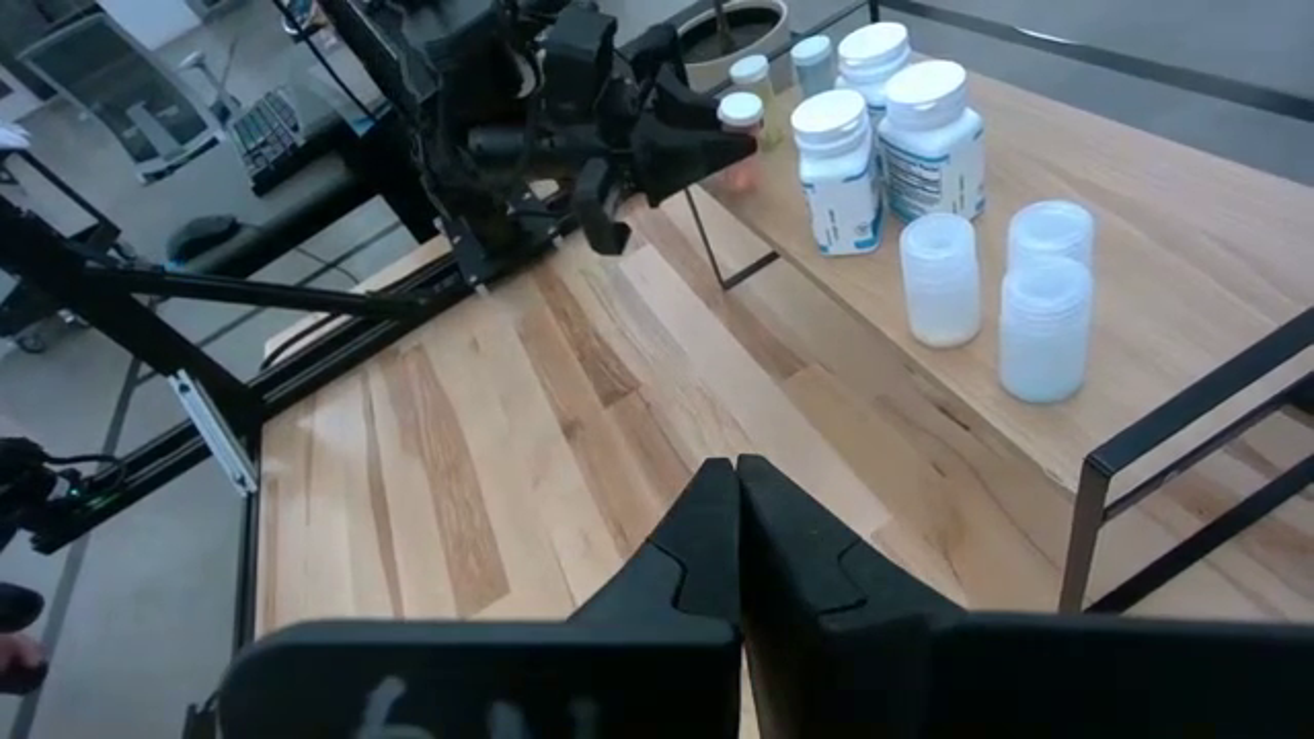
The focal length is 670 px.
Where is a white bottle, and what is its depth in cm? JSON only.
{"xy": [933, 150], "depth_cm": 34.3}
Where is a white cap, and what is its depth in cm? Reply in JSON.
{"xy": [742, 109], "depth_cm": 42.9}
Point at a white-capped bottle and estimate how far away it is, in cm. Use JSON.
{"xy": [1048, 310], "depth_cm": 27.0}
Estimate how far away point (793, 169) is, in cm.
47.3
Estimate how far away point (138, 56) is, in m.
3.239
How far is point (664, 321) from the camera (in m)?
0.652
